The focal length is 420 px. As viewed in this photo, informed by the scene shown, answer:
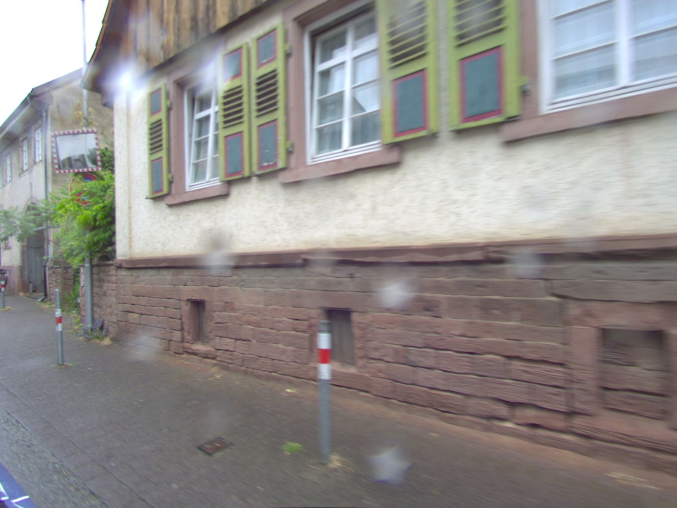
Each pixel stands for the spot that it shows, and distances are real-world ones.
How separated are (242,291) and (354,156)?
1993 millimetres

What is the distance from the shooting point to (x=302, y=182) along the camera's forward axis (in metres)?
4.28

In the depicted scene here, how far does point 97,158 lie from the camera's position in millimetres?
7265

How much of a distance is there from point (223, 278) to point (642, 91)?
4.13 meters

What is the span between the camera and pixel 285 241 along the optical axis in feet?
14.3

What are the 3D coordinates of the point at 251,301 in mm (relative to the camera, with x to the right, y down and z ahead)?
(-963, 507, 4635)

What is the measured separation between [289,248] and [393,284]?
128 centimetres

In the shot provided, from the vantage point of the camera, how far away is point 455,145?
10.8 feet

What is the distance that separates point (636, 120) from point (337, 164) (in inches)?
87.6

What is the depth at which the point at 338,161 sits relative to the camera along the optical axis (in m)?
3.96

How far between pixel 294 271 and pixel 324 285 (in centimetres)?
42

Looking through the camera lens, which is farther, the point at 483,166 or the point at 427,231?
the point at 427,231

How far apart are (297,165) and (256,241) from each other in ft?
3.16

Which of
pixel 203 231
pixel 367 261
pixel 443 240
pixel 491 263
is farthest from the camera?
pixel 203 231

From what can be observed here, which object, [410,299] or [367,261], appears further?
[367,261]

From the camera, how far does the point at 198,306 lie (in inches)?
210

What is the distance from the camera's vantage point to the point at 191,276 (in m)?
5.32

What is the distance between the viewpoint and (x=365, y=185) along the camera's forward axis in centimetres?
379

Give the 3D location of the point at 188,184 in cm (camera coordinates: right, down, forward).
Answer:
(-211, -95, 583)

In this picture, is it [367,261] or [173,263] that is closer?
[367,261]

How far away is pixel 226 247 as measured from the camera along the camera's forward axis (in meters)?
4.96

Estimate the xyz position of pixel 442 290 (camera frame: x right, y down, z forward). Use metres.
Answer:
(0.80, 0.27, 3.28)

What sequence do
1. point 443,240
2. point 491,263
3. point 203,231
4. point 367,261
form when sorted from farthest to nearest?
point 203,231
point 367,261
point 443,240
point 491,263
